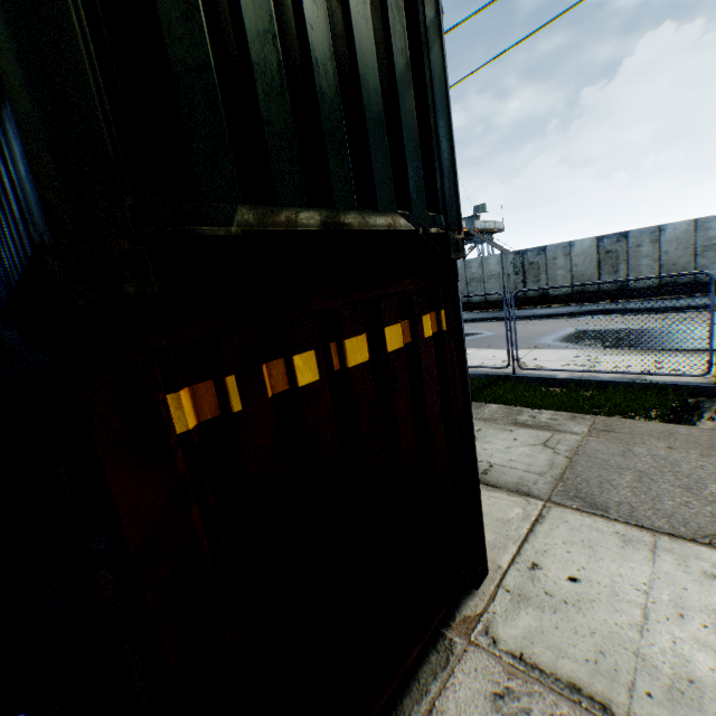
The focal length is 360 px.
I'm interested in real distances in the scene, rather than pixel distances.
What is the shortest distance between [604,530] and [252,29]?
498cm

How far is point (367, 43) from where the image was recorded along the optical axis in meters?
2.04

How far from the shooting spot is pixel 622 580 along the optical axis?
126 inches

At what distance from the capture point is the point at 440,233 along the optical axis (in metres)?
2.70

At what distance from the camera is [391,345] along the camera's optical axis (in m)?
2.33

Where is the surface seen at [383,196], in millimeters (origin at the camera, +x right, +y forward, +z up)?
(152, 2166, 978)

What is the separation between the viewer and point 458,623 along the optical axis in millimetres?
3041

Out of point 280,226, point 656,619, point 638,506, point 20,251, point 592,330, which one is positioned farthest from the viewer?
point 592,330

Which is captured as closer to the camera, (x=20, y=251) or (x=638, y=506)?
(x=20, y=251)

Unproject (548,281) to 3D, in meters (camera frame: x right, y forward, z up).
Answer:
(10.89, 20.44, 4.37)

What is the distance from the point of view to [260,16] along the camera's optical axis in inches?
61.0

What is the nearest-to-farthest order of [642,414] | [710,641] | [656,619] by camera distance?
[710,641] → [656,619] → [642,414]

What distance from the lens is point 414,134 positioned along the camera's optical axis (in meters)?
2.38

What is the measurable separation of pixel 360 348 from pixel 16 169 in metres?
1.59

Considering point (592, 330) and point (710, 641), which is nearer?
point (710, 641)

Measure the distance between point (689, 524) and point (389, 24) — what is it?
516 cm

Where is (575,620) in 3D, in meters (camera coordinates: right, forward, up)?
(1.77, 2.91, -2.13)

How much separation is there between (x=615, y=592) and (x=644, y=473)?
215 cm

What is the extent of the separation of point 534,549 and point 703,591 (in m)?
1.27

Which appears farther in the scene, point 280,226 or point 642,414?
point 642,414

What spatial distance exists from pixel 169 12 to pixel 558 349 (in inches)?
474

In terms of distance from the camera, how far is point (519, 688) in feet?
8.24

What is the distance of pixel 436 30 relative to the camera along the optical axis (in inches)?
99.4
